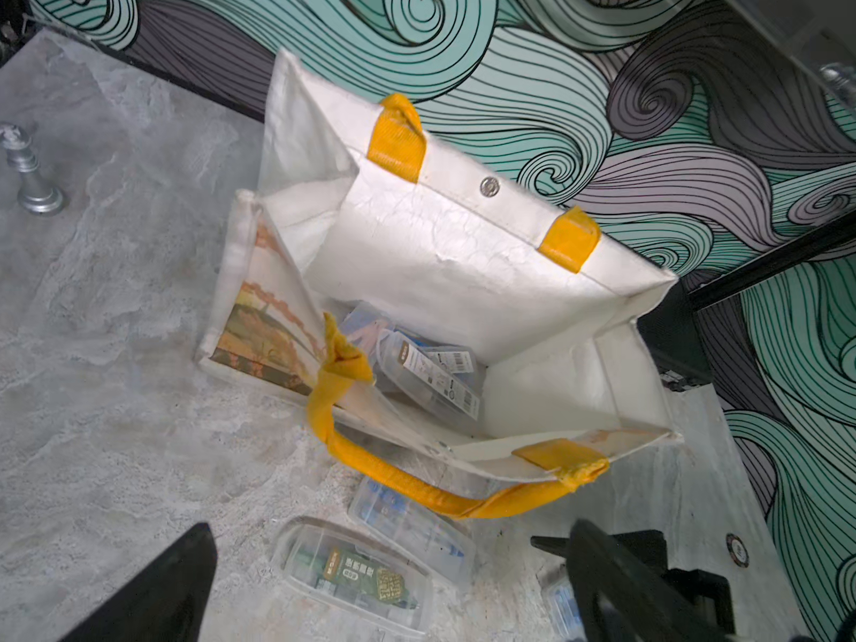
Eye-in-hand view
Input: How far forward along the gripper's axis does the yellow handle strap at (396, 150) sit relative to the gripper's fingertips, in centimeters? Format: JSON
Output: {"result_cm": 21.3}
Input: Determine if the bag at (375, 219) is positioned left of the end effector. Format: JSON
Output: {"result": true}
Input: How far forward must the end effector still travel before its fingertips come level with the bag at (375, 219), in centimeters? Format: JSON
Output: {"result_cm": 21.7}
